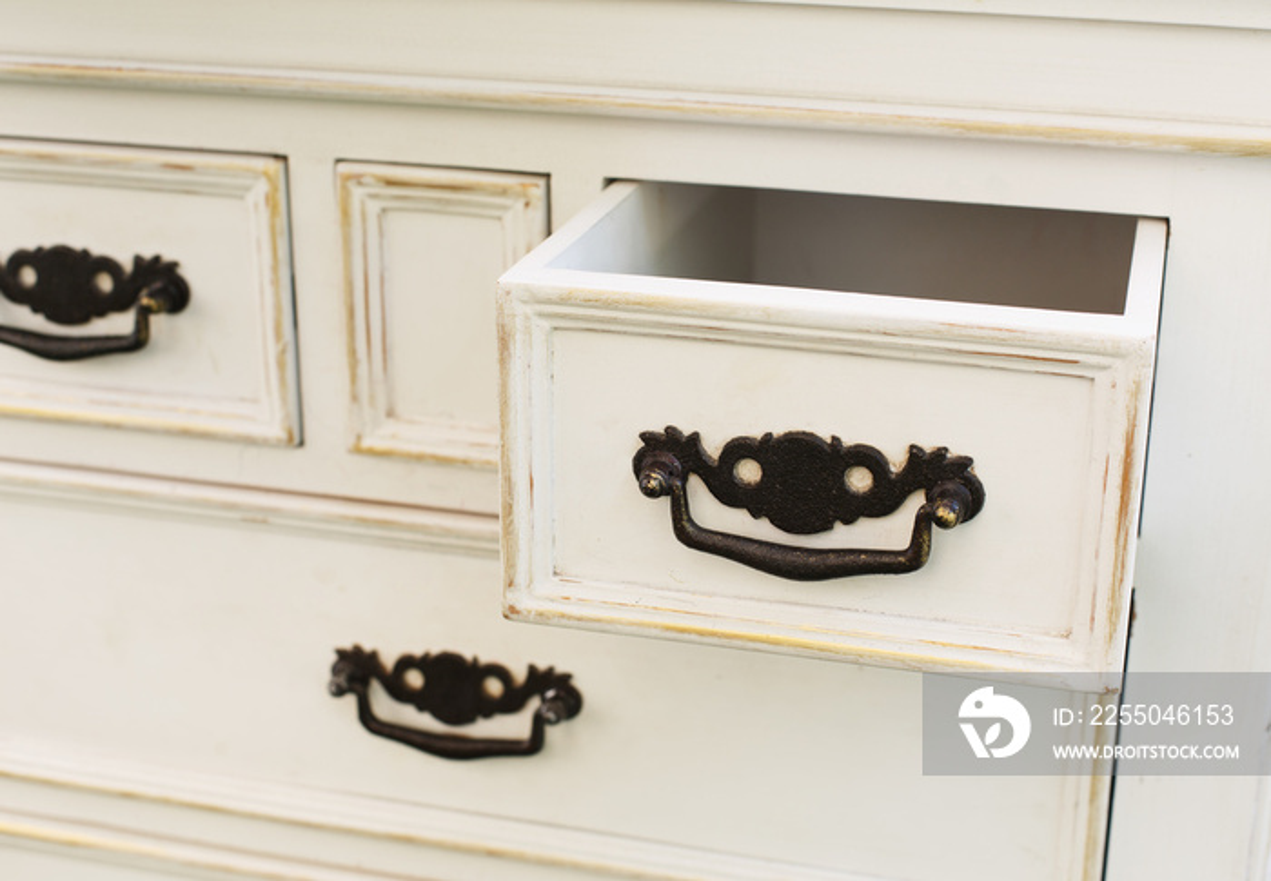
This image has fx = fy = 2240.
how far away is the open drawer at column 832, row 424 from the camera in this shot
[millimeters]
Roughly 786 millimeters

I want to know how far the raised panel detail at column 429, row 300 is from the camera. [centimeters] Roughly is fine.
Roughly 93 centimeters

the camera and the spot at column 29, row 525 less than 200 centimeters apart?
Yes

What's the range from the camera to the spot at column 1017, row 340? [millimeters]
Roughly 755 millimeters

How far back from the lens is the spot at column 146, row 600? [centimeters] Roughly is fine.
Roughly 101 centimeters

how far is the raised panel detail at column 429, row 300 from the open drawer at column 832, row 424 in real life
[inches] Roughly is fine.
Roughly 8 inches

